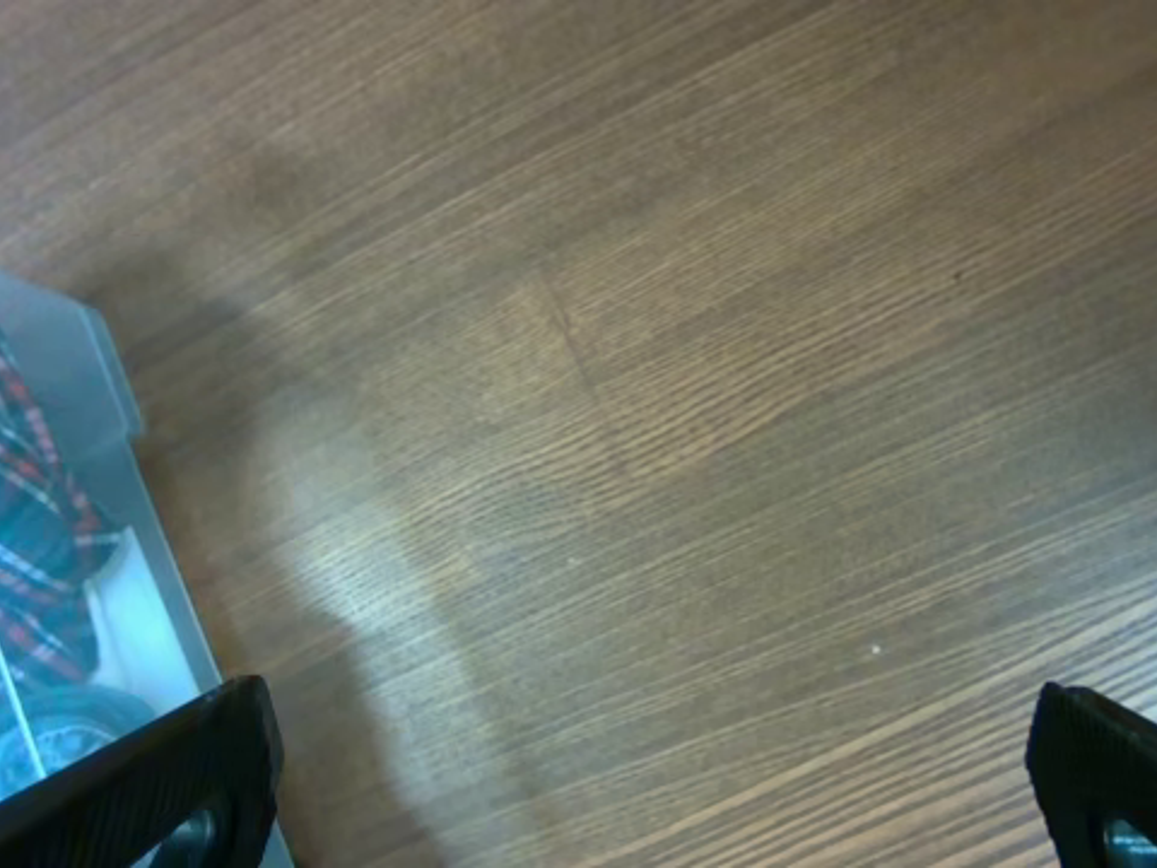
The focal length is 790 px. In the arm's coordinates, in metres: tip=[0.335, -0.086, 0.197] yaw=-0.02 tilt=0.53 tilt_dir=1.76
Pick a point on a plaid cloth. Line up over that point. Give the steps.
Plaid cloth: pixel (39, 538)
Spot straight below the gripper: (741, 569)
Offset right in the image ~ -0.249 m
Offset up in the image ~ 0.011 m
Image right, in the arm's axes = (cos(yaw), sin(yaw)) = (cos(-0.02), sin(-0.02)) = (1.000, -0.020)
Image up, in the arm's axes = (-sin(yaw), cos(yaw)) = (0.020, 1.000)
Move = offset right * image right + offset up * image up = -0.249 * (1.000, -0.020) + 0.011 * (0.020, 1.000) = (-0.249, 0.016) m
New position = tip + move = (0.335, -0.086) + (-0.249, 0.016) = (0.086, -0.070) m
Length of the move = sqrt((-0.249)**2 + 0.016**2) = 0.250 m
Lined up before moving (within 0.02 m)? 0.250 >= 0.02, so no
